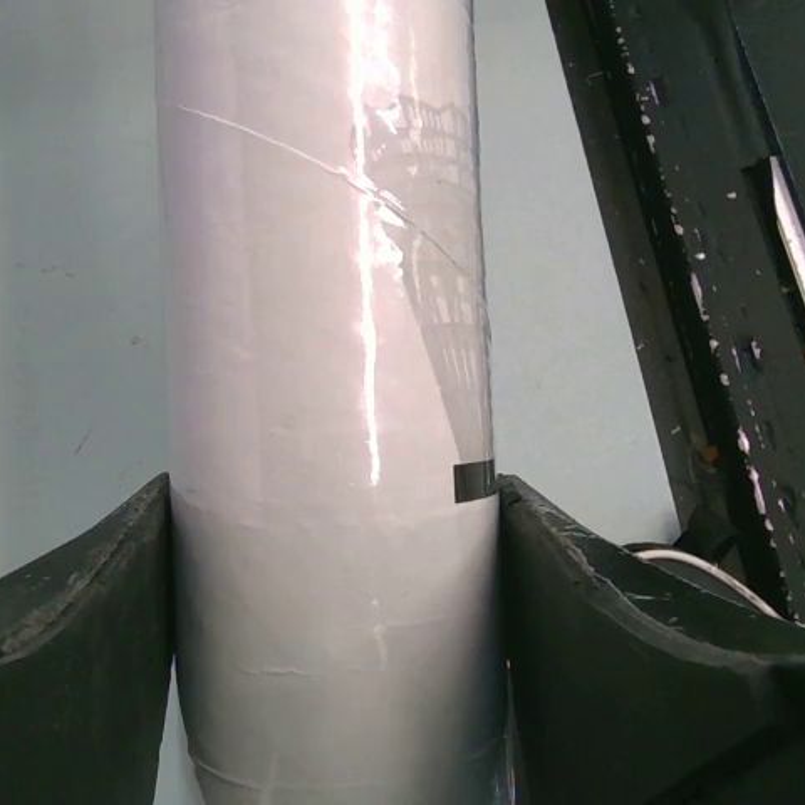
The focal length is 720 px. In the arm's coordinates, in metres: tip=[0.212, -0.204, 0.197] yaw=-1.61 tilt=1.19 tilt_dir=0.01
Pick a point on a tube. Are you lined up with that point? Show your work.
Tube: at (324, 289)
Where the gripper would land, going straight down: (343, 490)
Gap right in the picture ≈ 0.004 m
Gap up in the picture ≈ 0.021 m
Picture right, in the arm's axes = (cos(yaw), sin(yaw)) = (cos(-1.61), sin(-1.61)) = (-0.039, -0.999)
Picture up, in the arm's axes = (-sin(yaw), cos(yaw)) = (0.999, -0.039)
Move = gap right * picture right + gap up * picture up = 0.004 * (-0.039, -0.999) + 0.021 * (0.999, -0.039) = (0.021, -0.005) m
Goal = tip + move = (0.212, -0.204) + (0.021, -0.005) = (0.233, -0.209) m
Length of the move = sqrt(0.021^2 + (-0.005)^2) = 0.022 m
Lined up (within 0.02 m)? 0.022 >= 0.02, so no
